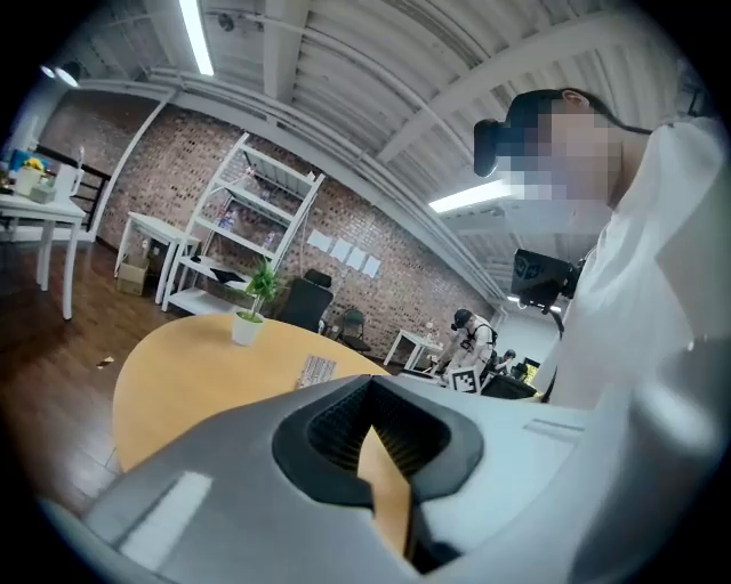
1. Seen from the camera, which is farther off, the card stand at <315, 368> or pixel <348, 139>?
pixel <348, 139>
